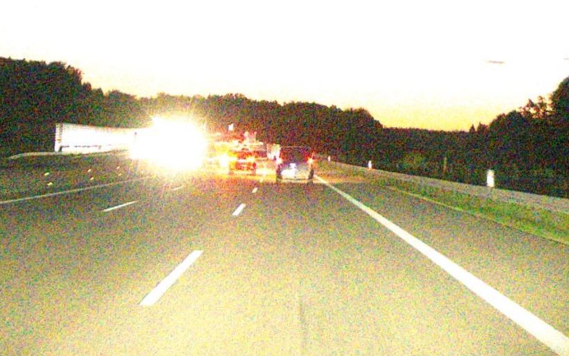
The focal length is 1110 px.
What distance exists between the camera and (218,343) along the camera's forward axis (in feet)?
30.7

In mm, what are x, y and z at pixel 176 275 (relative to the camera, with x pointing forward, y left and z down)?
(14435, 1394, 1197)

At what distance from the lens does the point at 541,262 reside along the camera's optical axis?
17203 millimetres

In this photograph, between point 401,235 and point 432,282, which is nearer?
point 432,282

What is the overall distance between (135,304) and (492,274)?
569 centimetres

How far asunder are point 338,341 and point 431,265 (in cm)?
716

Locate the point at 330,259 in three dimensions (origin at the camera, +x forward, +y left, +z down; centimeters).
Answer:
(1719, -71, 120)

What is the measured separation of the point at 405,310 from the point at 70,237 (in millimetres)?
10689

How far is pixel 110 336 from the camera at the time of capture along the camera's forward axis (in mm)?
9538

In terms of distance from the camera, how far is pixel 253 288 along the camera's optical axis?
1325cm

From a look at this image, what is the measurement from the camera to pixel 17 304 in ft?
37.8

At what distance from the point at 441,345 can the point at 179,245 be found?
34.3 ft

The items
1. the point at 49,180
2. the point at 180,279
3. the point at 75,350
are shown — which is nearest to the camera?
the point at 75,350

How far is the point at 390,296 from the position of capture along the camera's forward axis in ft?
41.4

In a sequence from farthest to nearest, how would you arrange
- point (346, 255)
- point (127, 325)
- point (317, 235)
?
point (317, 235)
point (346, 255)
point (127, 325)

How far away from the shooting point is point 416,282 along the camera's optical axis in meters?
14.1

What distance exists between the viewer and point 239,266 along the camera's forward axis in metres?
15.9

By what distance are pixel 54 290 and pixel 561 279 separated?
21.5 feet

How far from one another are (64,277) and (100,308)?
275 cm

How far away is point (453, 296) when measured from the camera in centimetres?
1276

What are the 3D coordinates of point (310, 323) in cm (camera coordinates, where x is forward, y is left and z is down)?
(1048, -24, 130)

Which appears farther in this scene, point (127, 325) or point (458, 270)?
point (458, 270)

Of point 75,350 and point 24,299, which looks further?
point 24,299
